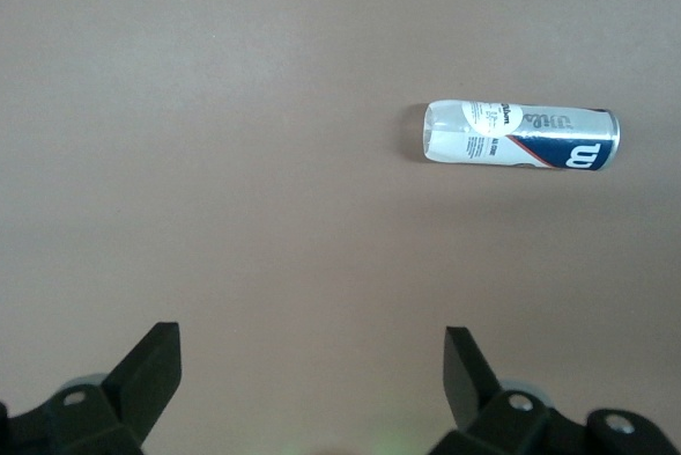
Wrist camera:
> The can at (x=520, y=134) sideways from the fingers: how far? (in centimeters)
Right by 21.3 centimeters
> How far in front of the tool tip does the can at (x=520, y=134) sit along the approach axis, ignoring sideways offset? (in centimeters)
Approx. 35.2 centimeters
